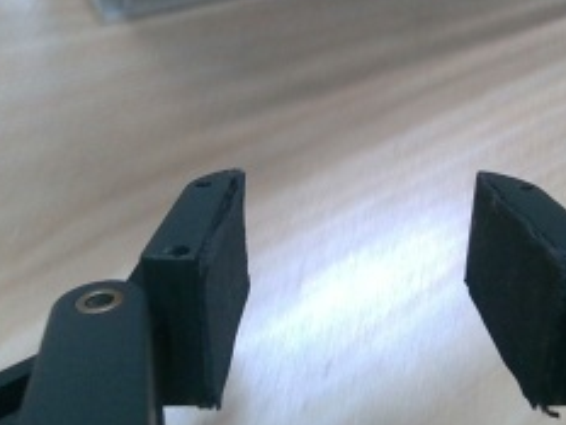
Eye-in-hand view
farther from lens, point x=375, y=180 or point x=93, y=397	Point x=375, y=180
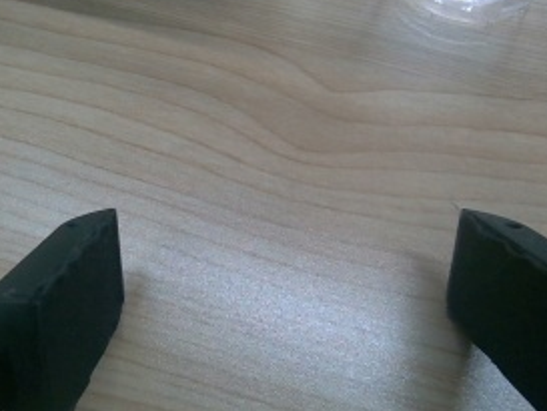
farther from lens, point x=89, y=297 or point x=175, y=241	Point x=175, y=241
